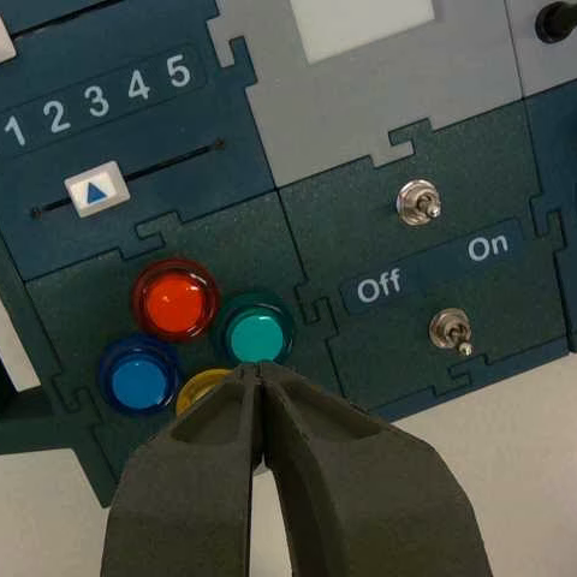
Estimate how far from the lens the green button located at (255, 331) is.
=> 19.5 cm
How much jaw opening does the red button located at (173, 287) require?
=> 3.1 cm
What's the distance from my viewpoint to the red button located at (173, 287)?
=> 18.8 cm
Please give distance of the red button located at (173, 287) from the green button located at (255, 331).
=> 3.4 cm
